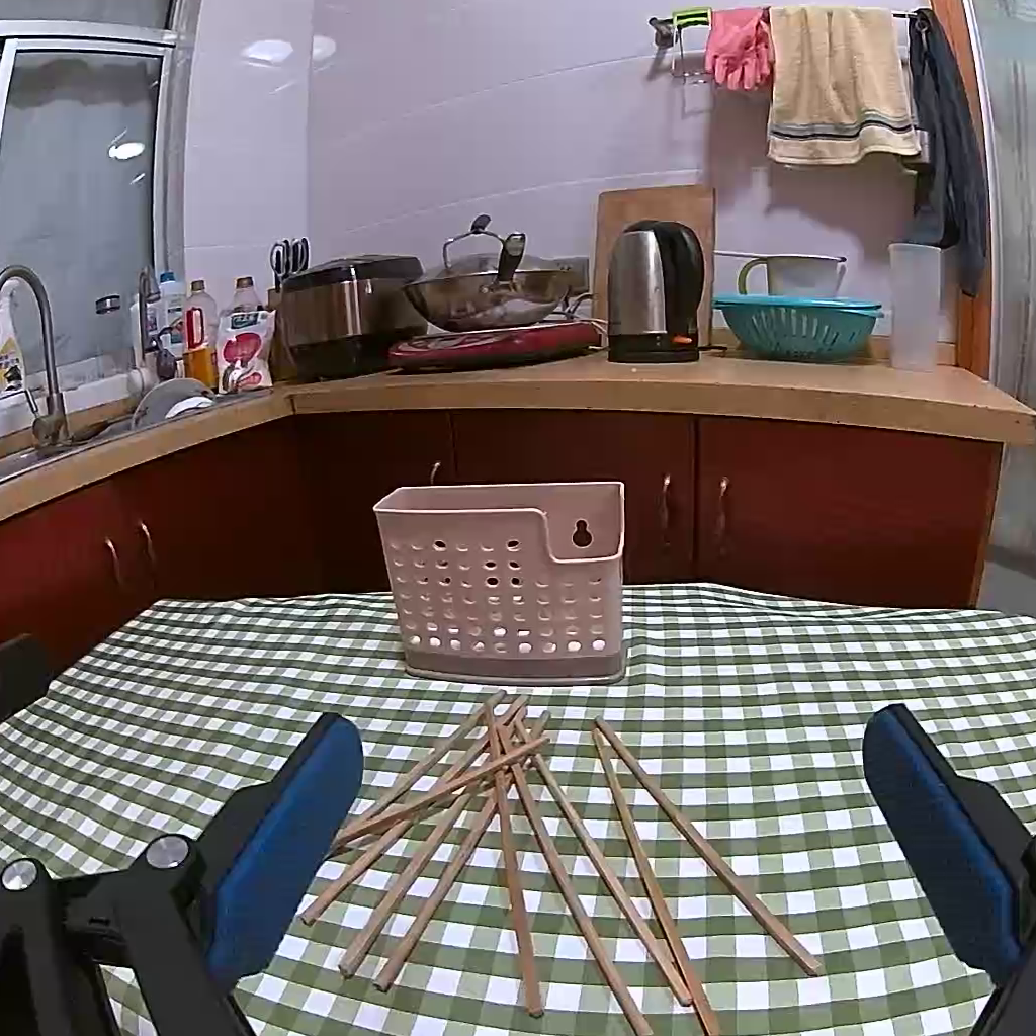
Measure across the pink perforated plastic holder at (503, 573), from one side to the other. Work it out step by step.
Physical size ≈ 15.8 cm
Edge pixels: (499, 484), (505, 684)
Size in pixels = √((505 − 499)² + (684 − 484)²) = 200 px
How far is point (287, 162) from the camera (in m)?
1.366
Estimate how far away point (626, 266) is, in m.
0.909
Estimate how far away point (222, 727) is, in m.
0.410
